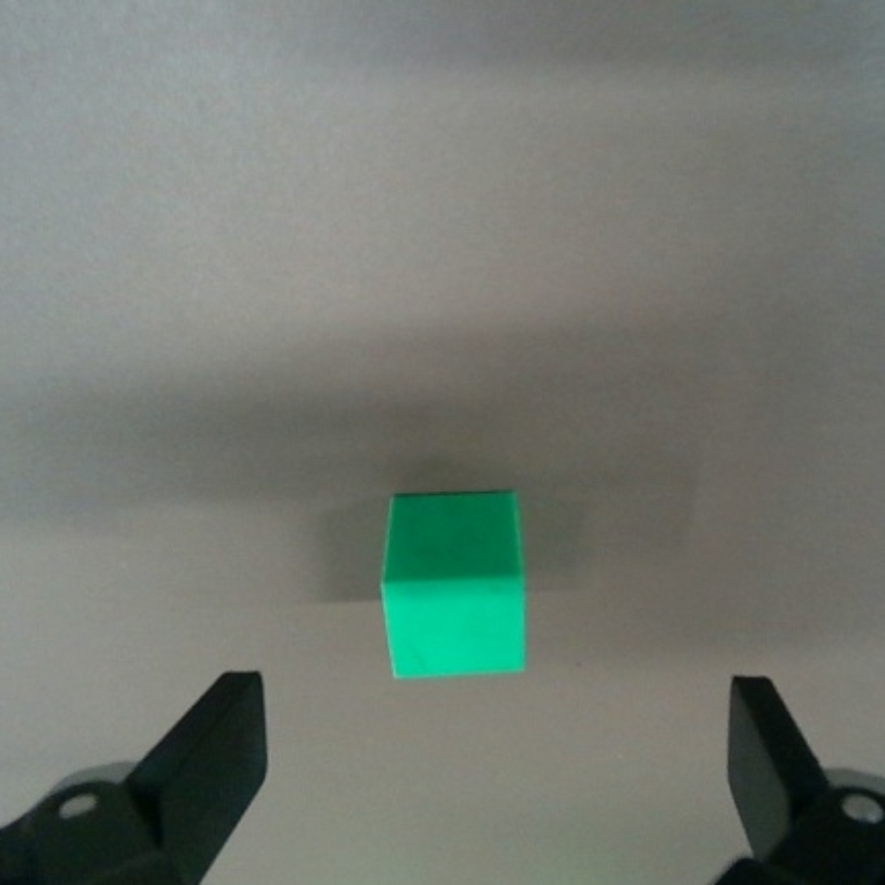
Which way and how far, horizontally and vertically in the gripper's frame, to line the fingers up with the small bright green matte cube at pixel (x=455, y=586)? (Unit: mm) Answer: left 11, then up 25
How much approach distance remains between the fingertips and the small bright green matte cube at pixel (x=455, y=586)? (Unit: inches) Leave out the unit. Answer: 0.6
